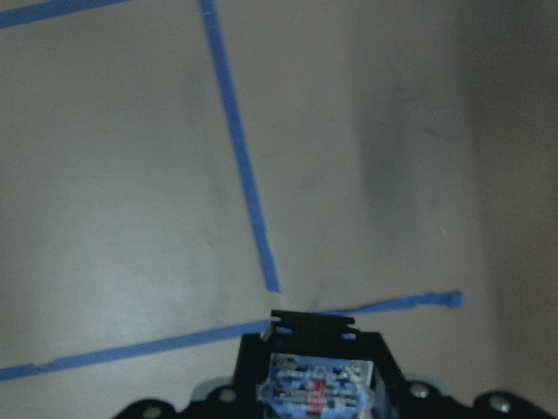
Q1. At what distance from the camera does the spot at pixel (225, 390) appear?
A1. 11.2 cm

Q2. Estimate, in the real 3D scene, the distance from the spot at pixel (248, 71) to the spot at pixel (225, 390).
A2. 21.7 cm

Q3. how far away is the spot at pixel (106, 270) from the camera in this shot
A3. 29.7 cm

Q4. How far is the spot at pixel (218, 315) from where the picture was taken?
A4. 30.4 cm

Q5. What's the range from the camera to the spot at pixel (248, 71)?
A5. 27.4 cm

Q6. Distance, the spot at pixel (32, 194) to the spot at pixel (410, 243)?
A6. 27.3 cm

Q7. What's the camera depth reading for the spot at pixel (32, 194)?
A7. 28.7 cm

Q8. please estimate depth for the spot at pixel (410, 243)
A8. 29.7 cm

